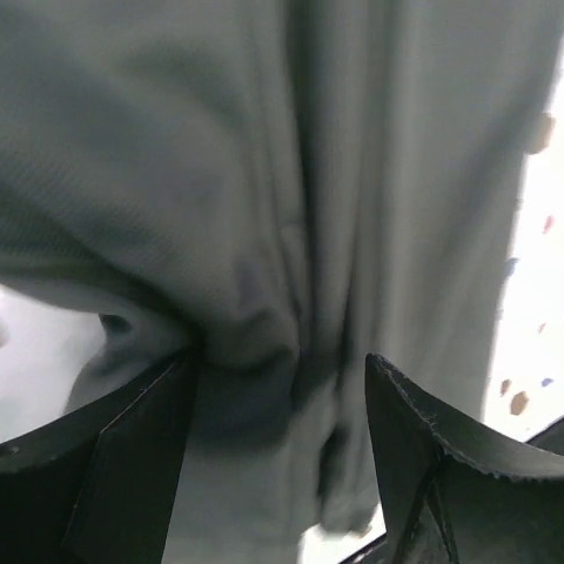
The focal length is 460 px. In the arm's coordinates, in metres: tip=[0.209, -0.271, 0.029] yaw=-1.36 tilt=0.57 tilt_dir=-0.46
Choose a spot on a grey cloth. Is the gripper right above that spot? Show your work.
Grey cloth: at (272, 185)
Going straight down, the gripper lands at: (273, 351)
Offset right in the image ≈ 0.003 m
Offset up in the image ≈ 0.054 m
Image right, in the arm's axes = (cos(yaw), sin(yaw)) = (cos(-1.36), sin(-1.36)) = (0.209, -0.978)
Image up, in the arm's axes = (-sin(yaw), cos(yaw)) = (0.978, 0.209)
Move = offset right * image right + offset up * image up = 0.003 * (0.209, -0.978) + 0.054 * (0.978, 0.209) = (0.053, 0.008) m
Target = tip + move = (0.209, -0.271) + (0.053, 0.008) = (0.262, -0.263) m
Distance to move = sqrt(0.053^2 + 0.008^2) = 0.054 m
Lined up (within 0.02 m)? 0.054 >= 0.02, so no
